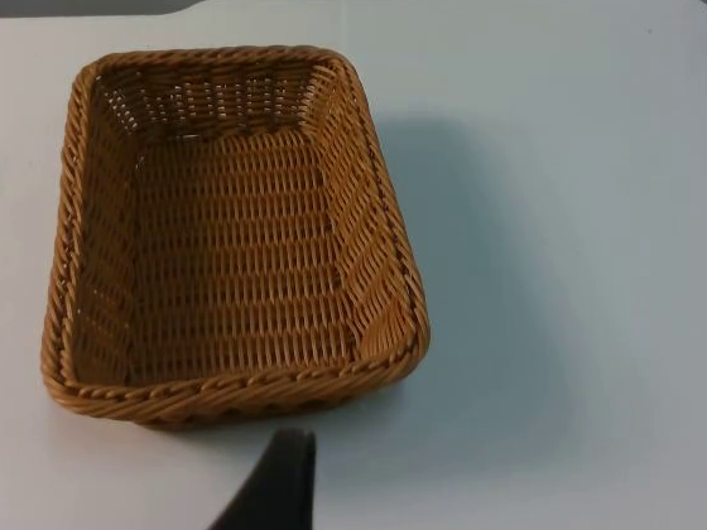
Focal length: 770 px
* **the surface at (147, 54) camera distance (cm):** 55.3
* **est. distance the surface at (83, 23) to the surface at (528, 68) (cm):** 39.7
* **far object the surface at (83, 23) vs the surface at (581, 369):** surface at (83, 23)
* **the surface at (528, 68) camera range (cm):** 68.0
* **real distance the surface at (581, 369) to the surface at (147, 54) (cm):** 36.6
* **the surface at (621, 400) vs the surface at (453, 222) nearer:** surface at (621, 400)
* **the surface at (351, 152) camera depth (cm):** 51.7
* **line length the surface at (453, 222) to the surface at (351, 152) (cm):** 9.1
